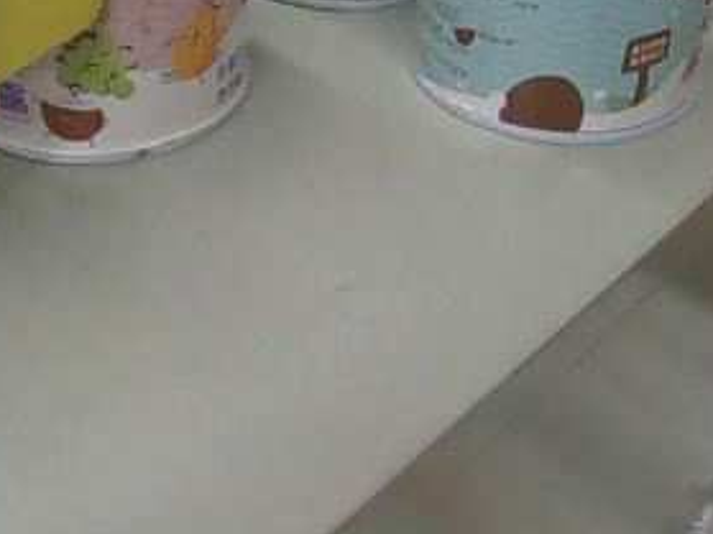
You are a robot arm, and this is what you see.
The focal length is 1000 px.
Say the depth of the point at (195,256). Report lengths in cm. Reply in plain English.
It's roughly 20.7 cm from the lens.
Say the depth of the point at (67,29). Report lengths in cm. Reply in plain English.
It's roughly 19.6 cm from the lens.
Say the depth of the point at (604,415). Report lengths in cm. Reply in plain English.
It's roughly 26.2 cm from the lens.
